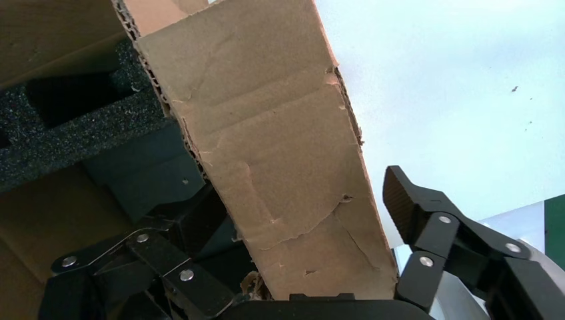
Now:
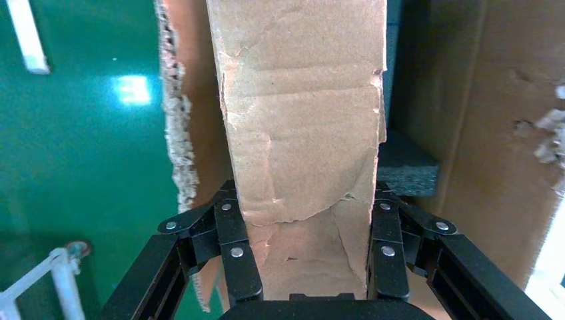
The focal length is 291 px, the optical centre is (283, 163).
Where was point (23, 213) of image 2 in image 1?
out of view
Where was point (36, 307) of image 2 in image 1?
out of view
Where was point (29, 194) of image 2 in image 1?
out of view
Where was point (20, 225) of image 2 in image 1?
out of view
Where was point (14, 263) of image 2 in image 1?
out of view
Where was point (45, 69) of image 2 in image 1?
out of view
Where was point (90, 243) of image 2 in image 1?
out of view
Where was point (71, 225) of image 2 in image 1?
out of view
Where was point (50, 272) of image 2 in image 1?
out of view
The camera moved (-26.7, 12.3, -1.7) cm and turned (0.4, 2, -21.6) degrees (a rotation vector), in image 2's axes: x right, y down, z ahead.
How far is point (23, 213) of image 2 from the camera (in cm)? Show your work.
Match in image 1: out of view, so can't triangulate
Estimated depth ≈ 131.2 cm
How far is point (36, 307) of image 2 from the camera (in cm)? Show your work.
Match in image 1: out of view, so can't triangulate
Estimated depth ≈ 119.7 cm
